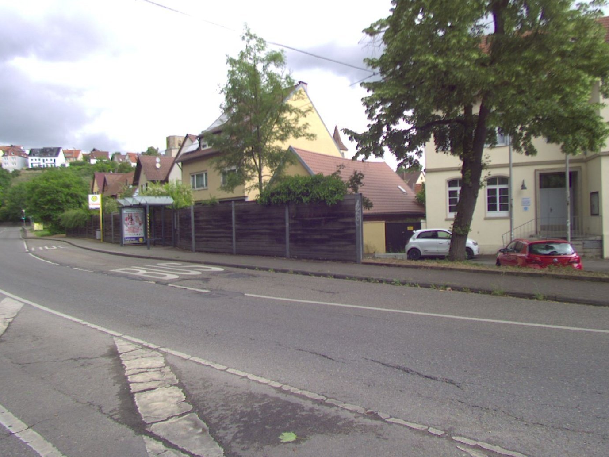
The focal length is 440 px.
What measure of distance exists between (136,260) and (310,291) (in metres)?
11.4

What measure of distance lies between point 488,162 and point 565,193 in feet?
42.8

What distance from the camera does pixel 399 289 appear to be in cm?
955

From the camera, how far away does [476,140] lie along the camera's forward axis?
13422 mm

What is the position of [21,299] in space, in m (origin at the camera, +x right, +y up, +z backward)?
(-5.95, -1.45, -9.00)

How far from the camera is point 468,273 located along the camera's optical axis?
10.8 m

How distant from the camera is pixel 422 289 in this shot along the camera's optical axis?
31.1ft

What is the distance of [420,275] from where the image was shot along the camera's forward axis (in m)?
10.7

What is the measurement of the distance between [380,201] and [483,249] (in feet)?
29.8

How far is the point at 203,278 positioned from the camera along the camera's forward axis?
12.3 m

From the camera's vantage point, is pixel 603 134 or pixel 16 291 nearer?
pixel 16 291

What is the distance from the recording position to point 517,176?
2366 centimetres

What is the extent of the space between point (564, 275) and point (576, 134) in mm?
6255

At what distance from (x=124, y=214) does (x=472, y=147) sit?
19.6 meters

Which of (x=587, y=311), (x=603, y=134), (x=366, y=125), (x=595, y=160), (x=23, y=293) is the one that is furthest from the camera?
(x=595, y=160)

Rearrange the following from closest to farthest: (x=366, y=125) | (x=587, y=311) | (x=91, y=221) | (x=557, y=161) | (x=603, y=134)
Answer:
(x=587, y=311)
(x=603, y=134)
(x=366, y=125)
(x=557, y=161)
(x=91, y=221)

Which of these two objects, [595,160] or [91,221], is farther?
[91,221]

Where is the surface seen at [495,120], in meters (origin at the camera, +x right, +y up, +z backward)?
(4.76, 2.63, -11.24)

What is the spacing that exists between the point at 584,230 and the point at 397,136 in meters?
13.5

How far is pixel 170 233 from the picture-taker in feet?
79.8

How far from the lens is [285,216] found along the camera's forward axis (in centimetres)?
1545

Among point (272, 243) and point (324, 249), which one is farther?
point (272, 243)

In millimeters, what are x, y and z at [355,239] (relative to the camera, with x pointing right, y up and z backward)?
(1533, -327, -13440)
